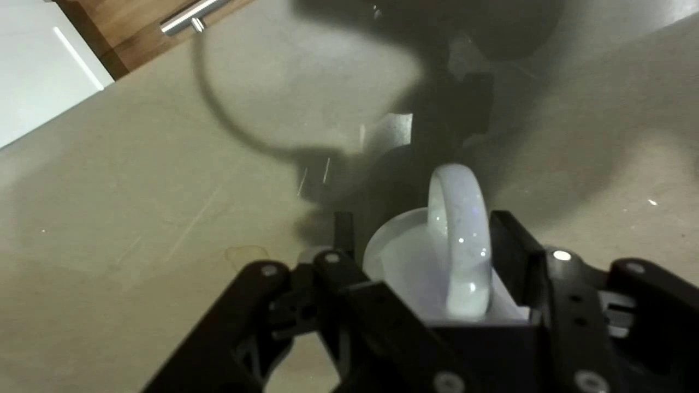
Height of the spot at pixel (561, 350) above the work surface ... 13.9cm.
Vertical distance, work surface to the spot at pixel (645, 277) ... 10.1cm.
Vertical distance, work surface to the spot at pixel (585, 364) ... 14.2cm.
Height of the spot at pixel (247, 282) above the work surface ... 10.9cm.
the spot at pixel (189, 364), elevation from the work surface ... 14.0cm.
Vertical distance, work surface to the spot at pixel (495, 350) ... 13.1cm.
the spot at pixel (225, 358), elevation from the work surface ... 13.8cm.
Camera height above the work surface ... 19.3cm.
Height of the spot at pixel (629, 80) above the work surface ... 0.0cm.
